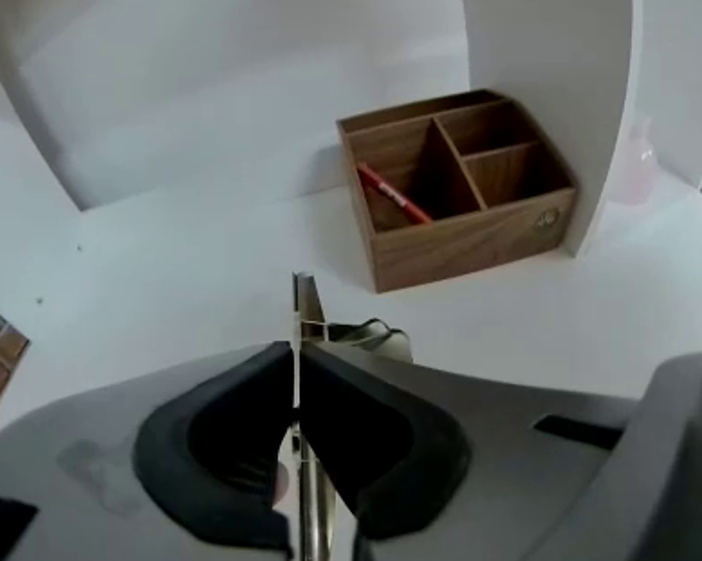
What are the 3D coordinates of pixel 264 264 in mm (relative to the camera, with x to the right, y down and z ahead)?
(-94, -16, 290)

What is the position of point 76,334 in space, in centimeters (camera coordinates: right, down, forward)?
(-33.8, 9.4, 24.7)

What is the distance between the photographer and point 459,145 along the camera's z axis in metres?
0.26

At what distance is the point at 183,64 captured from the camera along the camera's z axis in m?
0.27

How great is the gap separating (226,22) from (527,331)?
1.637ft

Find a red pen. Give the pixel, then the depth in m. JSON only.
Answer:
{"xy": [396, 193], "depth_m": 0.250}

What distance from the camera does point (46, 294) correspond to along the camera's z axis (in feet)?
0.85

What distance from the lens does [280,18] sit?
0.26m

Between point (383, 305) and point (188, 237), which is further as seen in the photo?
point (188, 237)

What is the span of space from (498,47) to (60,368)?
0.61 meters

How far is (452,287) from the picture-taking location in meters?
0.25

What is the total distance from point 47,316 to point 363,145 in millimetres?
497

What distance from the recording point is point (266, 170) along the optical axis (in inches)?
13.24

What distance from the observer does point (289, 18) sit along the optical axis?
0.26m

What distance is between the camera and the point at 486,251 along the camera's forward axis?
0.24 meters

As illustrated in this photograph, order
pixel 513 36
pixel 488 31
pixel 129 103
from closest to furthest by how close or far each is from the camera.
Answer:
pixel 513 36
pixel 488 31
pixel 129 103

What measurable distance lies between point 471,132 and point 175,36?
16.54 inches

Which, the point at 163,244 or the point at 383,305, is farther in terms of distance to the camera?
the point at 163,244

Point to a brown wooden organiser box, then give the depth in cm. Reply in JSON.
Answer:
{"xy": [477, 242], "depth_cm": 22.5}
